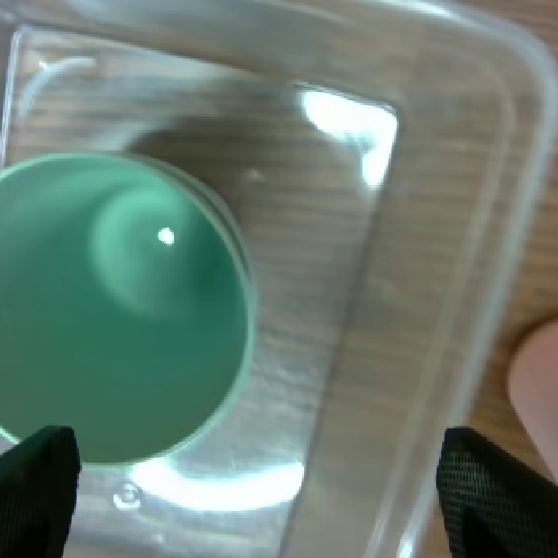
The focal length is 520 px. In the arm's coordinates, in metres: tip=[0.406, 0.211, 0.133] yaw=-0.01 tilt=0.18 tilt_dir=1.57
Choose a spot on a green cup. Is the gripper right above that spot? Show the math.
Green cup: pixel (95, 290)
Going straight down, the gripper lands at: (251, 269)
Gap right in the image ≈ -0.063 m
Gap up in the image ≈ -0.004 m
Image right, in the arm's axes = (cos(yaw), sin(yaw)) = (cos(-0.01), sin(-0.01)) = (1.000, -0.010)
Image up, in the arm's axes = (-sin(yaw), cos(yaw)) = (0.010, 1.000)
Move = gap right × image right + gap up × image up = -0.063 × (1.000, -0.010) + (-0.004) × (0.010, 1.000) = (-0.063, -0.003) m
Goal = tip + move = (0.406, 0.211) + (-0.063, -0.003) = (0.343, 0.208) m
Distance to move = √((-0.063)² + (-0.003)²) = 0.063 m
Lined up (within 0.02 m)? 0.063 ≥ 0.02, so no
